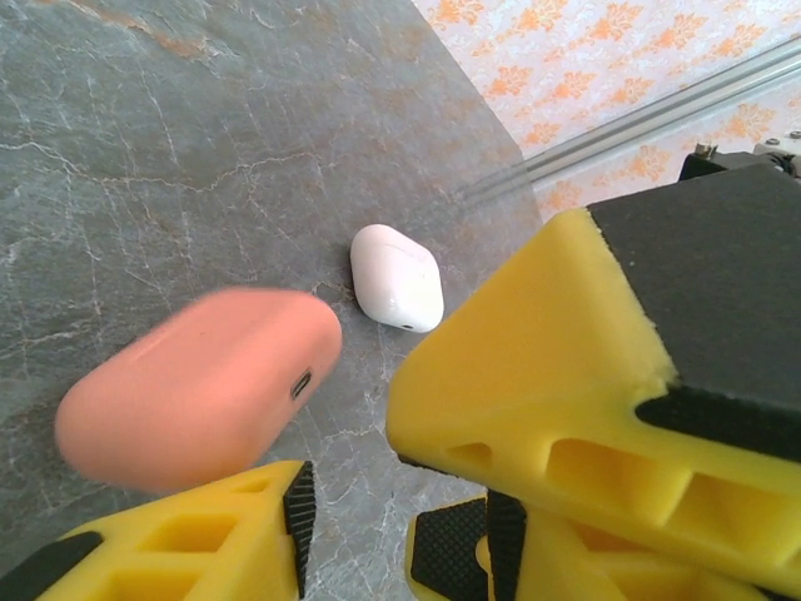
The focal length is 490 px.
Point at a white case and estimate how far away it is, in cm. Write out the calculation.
Pixel: (397, 279)
Edges: (389, 227), (403, 330)
Apparent size = sqrt((403 - 389)^2 + (330 - 227)^2) = 104 px
Real size: about 4.7 cm
Depth = focal length * real size / apparent size = 490 * 4.7 / 104 = 22.1 cm
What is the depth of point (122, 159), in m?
0.134
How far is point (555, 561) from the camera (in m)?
0.062
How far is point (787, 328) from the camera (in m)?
0.046
